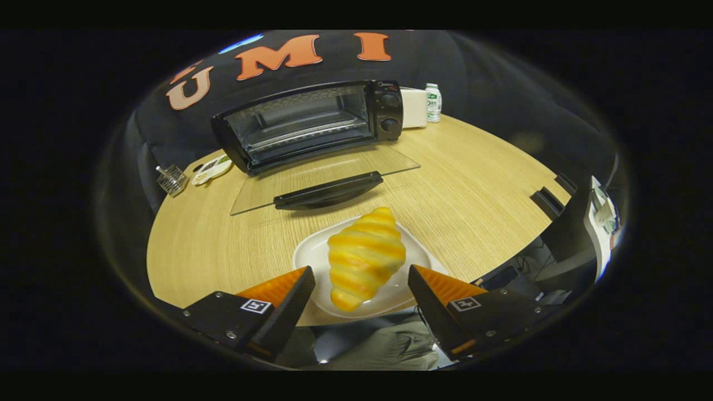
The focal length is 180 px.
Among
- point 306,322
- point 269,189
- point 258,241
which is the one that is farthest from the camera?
point 269,189

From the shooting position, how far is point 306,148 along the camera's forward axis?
0.355m

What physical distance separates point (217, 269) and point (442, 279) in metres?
0.291

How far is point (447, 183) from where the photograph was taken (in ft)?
0.944

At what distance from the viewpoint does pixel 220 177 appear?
403 mm

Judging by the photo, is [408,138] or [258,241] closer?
[258,241]

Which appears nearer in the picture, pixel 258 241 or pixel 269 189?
pixel 258 241

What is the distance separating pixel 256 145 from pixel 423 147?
37.2 cm

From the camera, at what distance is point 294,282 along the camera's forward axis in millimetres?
122

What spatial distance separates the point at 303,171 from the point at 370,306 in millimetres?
302

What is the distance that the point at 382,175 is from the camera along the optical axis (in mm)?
310

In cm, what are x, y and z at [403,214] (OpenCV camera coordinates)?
(5.9, 1.1, 24.5)

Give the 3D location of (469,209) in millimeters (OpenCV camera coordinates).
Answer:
(165, 2, 243)

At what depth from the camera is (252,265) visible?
0.667 feet

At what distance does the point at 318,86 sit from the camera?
0.248 m

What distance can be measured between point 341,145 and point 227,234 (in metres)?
0.299

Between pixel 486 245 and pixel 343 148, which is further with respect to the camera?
pixel 343 148

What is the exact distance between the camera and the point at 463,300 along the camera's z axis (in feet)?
0.251

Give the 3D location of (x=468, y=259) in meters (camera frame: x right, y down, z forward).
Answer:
(0.131, 0.072, 0.186)

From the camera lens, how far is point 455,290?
0.312 ft

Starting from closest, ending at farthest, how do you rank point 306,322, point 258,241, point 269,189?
point 306,322, point 258,241, point 269,189

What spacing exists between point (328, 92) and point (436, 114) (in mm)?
407

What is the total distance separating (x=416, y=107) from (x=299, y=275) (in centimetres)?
51.3
